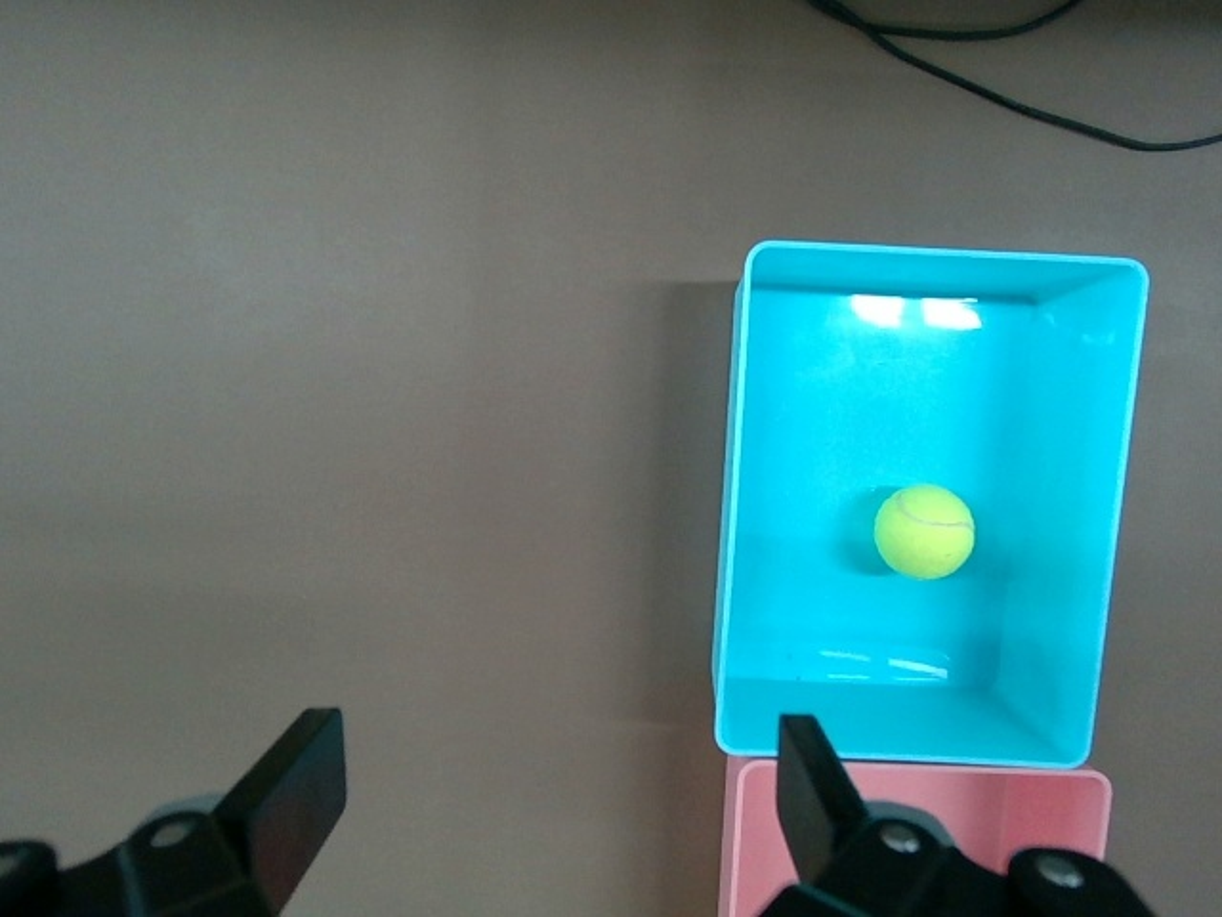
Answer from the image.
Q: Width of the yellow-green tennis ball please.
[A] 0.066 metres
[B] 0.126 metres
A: A
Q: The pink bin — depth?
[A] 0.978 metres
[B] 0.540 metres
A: B
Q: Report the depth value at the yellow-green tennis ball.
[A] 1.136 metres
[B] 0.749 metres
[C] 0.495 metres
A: C
